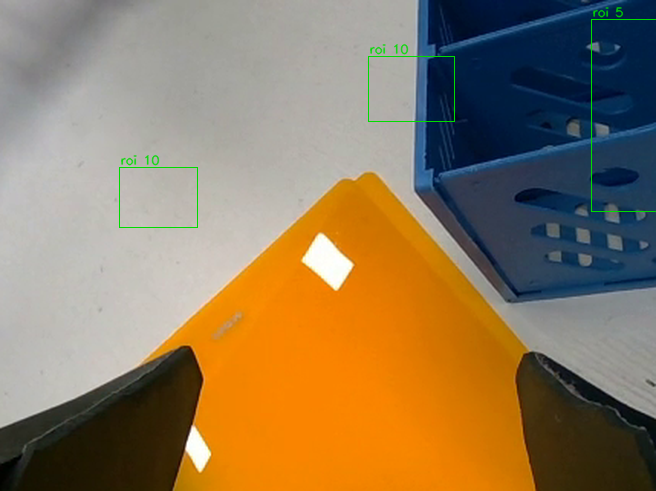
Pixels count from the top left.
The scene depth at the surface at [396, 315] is thirteen inches.
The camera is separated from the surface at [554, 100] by nine inches.
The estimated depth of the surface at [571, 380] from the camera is five inches.
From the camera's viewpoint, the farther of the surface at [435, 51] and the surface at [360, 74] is the surface at [360, 74].
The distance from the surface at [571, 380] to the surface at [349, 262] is nine inches.
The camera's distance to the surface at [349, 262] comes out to fourteen inches.
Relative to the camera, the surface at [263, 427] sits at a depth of thirteen inches.
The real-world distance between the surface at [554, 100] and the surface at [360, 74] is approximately eight inches.
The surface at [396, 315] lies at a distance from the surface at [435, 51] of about six inches.
